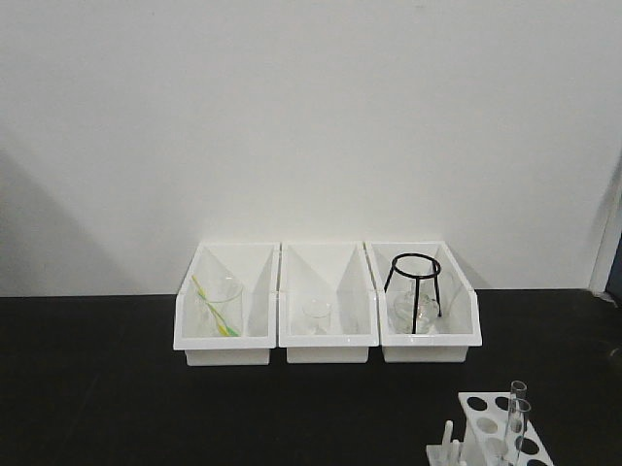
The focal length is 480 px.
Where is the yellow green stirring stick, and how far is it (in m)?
(224, 330), 0.830 m
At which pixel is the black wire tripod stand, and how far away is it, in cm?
(394, 268), 91.8 cm
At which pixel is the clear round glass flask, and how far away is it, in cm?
(427, 316), 87.5 cm
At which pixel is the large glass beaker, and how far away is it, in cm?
(217, 299), 92.8 cm
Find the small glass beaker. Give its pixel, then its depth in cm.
(317, 314), 87.9 cm
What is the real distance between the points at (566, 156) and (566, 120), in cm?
6.6
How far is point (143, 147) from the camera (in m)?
0.834
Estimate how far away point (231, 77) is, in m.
0.789
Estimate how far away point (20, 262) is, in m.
0.911
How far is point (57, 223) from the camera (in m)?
0.892
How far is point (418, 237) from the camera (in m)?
0.914
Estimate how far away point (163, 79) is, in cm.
79.0
